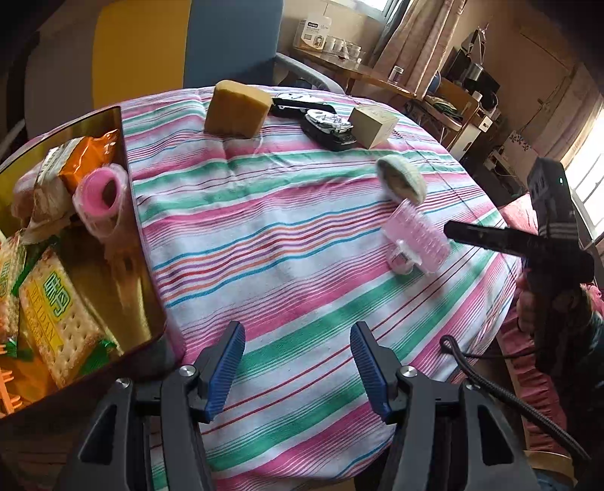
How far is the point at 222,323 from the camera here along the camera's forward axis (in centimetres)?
12.9

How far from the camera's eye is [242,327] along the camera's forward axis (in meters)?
0.117

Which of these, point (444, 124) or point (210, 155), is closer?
point (210, 155)

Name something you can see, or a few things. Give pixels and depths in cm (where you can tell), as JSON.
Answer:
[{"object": "yellow sponge", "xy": [236, 110], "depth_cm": 20.7}, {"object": "orange packet", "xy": [91, 155]}, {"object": "striped desk", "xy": [287, 242], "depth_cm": 17.1}, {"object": "black case", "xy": [328, 127], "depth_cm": 26.1}, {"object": "cream carton", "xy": [372, 123], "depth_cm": 27.0}, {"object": "pink roller", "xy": [100, 196]}]

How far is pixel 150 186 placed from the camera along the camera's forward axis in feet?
0.558

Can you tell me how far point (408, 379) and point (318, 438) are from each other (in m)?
0.074

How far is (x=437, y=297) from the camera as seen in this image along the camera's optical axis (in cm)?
18.0

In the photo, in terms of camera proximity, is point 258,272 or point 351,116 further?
point 351,116

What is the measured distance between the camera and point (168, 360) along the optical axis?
0.092m

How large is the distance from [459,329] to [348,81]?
3.036 ft

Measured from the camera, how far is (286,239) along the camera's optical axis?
0.172 m

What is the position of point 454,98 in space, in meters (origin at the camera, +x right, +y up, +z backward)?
(1.288, 1.349, -1.200)

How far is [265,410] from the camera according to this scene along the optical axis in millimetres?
108

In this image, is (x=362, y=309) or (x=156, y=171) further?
(x=156, y=171)

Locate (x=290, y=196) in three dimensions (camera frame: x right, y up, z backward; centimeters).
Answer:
(-0.5, 6.0, -20.0)

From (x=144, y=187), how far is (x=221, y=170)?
7.5 centimetres

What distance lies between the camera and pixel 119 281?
0.394ft

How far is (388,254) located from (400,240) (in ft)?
0.056
